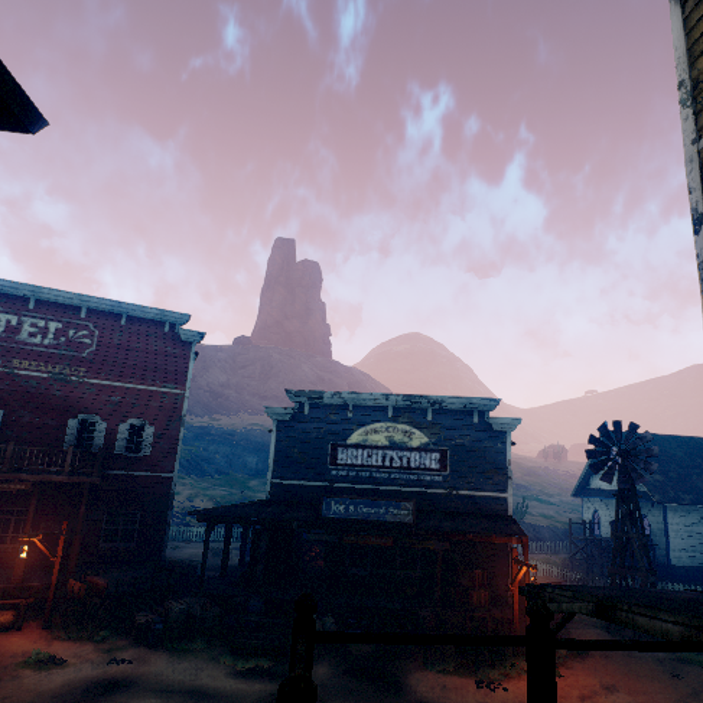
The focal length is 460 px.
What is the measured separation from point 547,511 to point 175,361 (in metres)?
44.8

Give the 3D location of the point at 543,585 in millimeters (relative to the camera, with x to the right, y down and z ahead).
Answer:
(3357, 4098, 7761)

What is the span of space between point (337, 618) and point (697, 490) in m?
29.2

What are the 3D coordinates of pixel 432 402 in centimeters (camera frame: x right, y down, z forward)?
(343, 218, 1935)

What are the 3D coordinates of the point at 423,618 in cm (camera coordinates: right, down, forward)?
(242, 896, 1493)

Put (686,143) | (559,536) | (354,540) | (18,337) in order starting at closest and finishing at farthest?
1. (686,143)
2. (354,540)
3. (18,337)
4. (559,536)

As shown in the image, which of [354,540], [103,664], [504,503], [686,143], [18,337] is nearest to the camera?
[686,143]

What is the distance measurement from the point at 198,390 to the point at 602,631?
68.1m

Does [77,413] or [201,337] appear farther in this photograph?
[201,337]

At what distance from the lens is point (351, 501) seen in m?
16.9

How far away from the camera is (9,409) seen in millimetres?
19987

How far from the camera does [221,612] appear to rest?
14918mm

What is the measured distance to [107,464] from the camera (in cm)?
2096

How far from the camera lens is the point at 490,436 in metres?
18.9

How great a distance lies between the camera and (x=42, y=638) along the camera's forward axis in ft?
46.1

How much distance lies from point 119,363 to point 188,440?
4013 cm

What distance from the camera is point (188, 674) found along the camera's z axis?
12.0 meters

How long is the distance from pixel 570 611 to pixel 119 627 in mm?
15468

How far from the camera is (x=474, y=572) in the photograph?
1648 cm

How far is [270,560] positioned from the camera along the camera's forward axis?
18.0 metres

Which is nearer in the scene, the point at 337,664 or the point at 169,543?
the point at 337,664

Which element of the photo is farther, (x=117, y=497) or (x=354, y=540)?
(x=117, y=497)

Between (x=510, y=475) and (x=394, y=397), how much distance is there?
566 cm
